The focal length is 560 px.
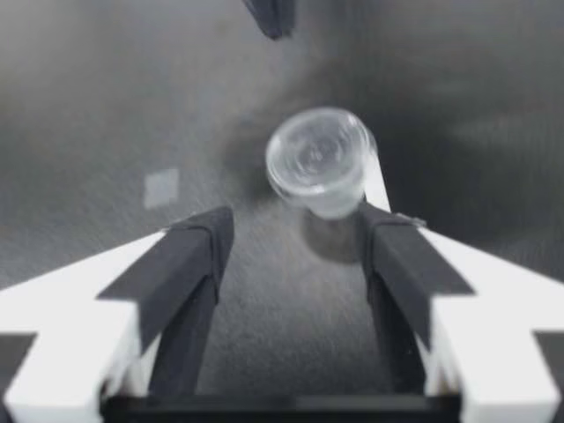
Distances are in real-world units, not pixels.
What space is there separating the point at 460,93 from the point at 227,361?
162 mm

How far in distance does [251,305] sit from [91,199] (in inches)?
4.69

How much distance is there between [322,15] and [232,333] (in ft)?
0.646

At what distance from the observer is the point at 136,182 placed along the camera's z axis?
0.297 meters

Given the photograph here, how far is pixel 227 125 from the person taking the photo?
0.984ft

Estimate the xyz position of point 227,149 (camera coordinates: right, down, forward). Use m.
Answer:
(-0.027, -0.036, 0.290)

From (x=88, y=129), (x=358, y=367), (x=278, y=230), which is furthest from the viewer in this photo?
(x=88, y=129)

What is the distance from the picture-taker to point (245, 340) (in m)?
0.228

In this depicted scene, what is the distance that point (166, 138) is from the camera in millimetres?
309

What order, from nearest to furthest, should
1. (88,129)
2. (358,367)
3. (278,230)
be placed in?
(358,367) < (278,230) < (88,129)

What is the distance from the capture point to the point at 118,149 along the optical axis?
0.316 metres

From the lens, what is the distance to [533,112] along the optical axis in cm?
24.7

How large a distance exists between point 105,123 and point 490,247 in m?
0.227

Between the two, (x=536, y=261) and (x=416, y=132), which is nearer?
(x=536, y=261)

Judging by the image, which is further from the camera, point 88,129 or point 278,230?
point 88,129

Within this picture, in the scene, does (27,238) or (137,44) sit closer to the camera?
(27,238)

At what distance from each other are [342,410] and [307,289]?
0.172 meters

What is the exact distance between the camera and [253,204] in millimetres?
265

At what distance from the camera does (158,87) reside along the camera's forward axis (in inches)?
13.22

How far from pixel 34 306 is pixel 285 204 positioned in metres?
0.193

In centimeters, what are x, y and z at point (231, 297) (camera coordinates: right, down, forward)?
(-2.1, 3.3, 24.1)

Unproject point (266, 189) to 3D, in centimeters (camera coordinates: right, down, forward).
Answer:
(-0.6, -1.4, 26.8)

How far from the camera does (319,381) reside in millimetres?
210
